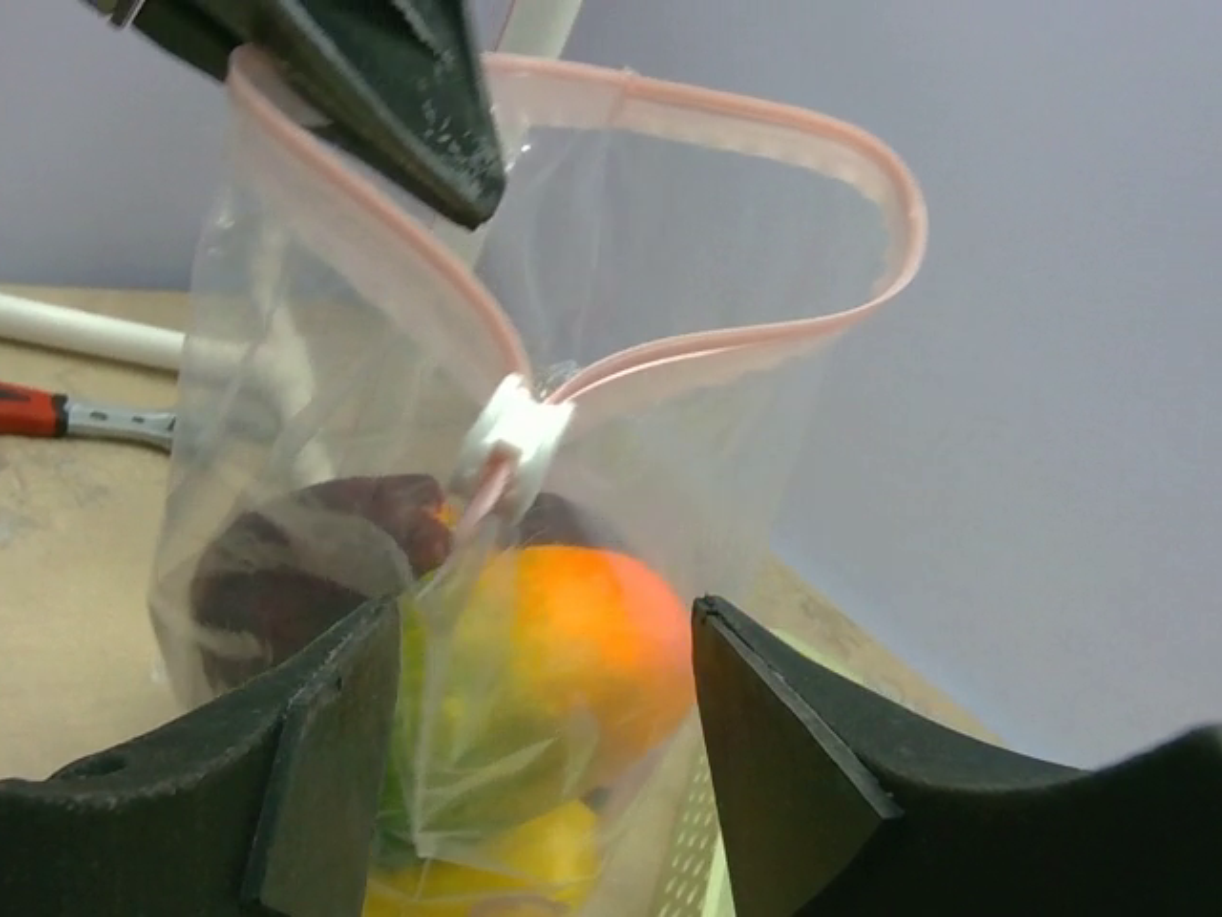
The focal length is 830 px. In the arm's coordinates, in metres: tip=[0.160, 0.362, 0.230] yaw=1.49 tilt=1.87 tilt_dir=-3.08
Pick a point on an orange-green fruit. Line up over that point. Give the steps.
Orange-green fruit: at (531, 711)
Going straight down, the gripper lands: below the picture
Error right in the picture ≈ 0.014 m
Error up in the picture ≈ 0.018 m
Picture right, in the arm's axes = (cos(yaw), sin(yaw)) = (cos(1.49), sin(1.49)) = (0.081, 0.997)
Picture up, in the arm's axes = (-sin(yaw), cos(yaw)) = (-0.997, 0.081)
Move = error right × picture right + error up × picture up = 0.014 × (0.081, 0.997) + 0.018 × (-0.997, 0.081) = (-0.017, 0.015) m
Goal = tip + move = (0.160, 0.362) + (-0.017, 0.015) = (0.143, 0.377) m
Length of the move = √((-0.017)² + 0.015²) = 0.023 m
Lined up before the move (within 0.02 m)? 0.023 ≥ 0.02, so no
